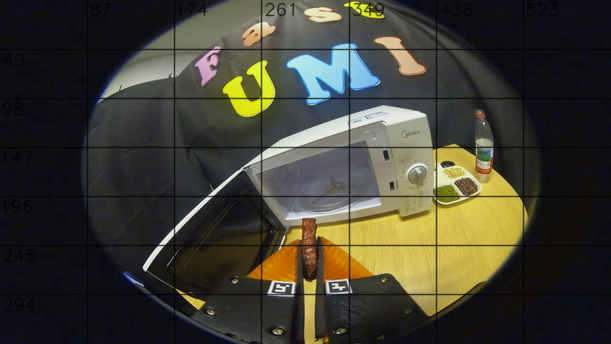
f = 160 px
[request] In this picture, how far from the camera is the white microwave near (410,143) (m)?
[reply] 0.205m
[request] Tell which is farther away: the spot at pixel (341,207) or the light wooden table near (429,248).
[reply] the spot at pixel (341,207)
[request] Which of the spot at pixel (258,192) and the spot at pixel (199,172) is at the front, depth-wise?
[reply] the spot at pixel (258,192)
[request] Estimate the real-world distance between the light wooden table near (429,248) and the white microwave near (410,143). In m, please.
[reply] 0.225m
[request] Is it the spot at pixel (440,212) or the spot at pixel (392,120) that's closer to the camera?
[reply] the spot at pixel (392,120)
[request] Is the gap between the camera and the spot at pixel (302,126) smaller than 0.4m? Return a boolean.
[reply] false
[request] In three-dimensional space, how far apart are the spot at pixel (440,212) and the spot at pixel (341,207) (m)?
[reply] 0.246m
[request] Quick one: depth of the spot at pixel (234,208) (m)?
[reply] 0.285m
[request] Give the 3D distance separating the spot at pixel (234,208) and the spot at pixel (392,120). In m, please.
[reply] 0.337m
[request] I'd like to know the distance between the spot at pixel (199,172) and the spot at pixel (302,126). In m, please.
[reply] 0.775m
